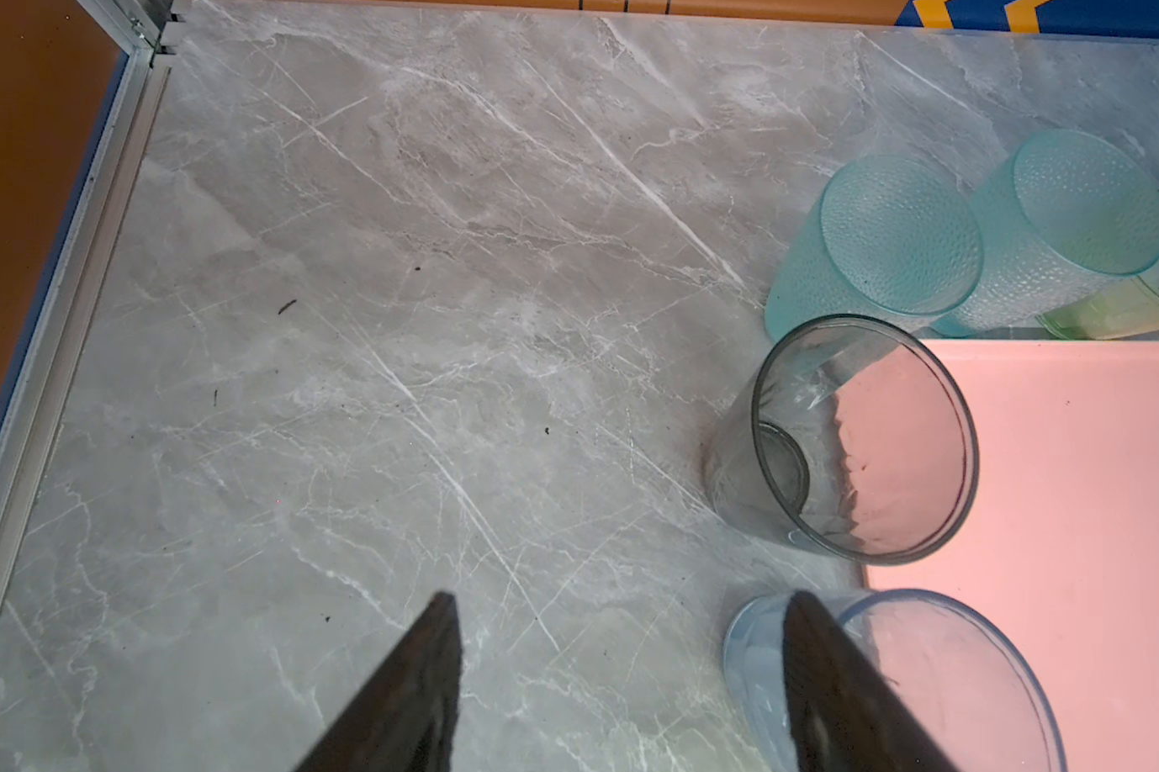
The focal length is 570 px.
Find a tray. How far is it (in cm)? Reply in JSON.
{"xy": [1129, 557], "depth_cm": 32.9}
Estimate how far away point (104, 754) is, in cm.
25.9
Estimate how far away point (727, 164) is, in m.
0.406
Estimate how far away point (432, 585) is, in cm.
29.4
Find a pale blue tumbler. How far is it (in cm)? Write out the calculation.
Location: (1068, 210)
Endpoints: (1004, 163), (1065, 304)
Span in pixels = √((1065 - 1004)² + (304 - 163)²) = 154 px
True span ≈ 7.5 cm
Distance = focal length · true span / span in pixels = 570 · 7.5 / 154 = 27.8 cm
